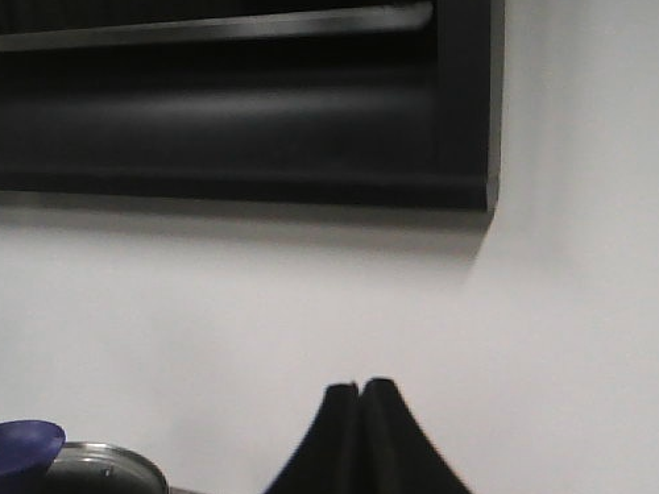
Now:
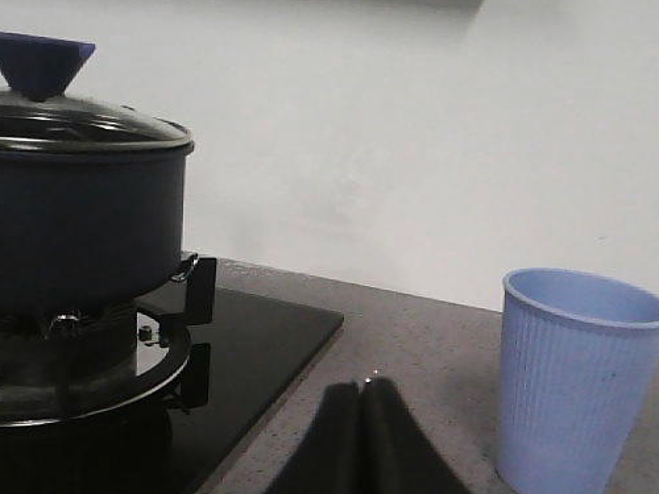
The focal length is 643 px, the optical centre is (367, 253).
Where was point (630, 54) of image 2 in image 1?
[647, 290]
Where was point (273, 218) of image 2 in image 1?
hidden
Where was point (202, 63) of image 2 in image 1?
[215, 318]
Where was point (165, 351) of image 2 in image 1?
out of view
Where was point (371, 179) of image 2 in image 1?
hidden
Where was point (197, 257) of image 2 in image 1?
out of view
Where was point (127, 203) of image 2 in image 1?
out of view
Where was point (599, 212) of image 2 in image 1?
[641, 450]
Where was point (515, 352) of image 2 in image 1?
out of view
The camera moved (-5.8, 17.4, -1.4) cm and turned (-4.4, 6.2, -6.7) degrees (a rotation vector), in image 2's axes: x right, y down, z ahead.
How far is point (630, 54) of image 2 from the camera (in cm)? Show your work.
In image 1: (647, 290)
Lens distortion: small
Without the rotation = (647, 290) rotated by (4.4, -6.2, 6.7) degrees = (564, 267)
Shift in y = 267 - 54 = 213 px
Pixels from centre = 267 - 253 = 14 px
Depth = (focal length * move down - pixels from centre * move ahead) / shift = (643 * 17.4 - 14 * (-1.4)) / 213 = (11188.2 - (-19.6)) / 213 = 11207.8 / 213 = 52.6 cm
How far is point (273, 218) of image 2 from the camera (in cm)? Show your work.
In image 1: hidden, so can't triangulate
Depth: about 63.8 cm
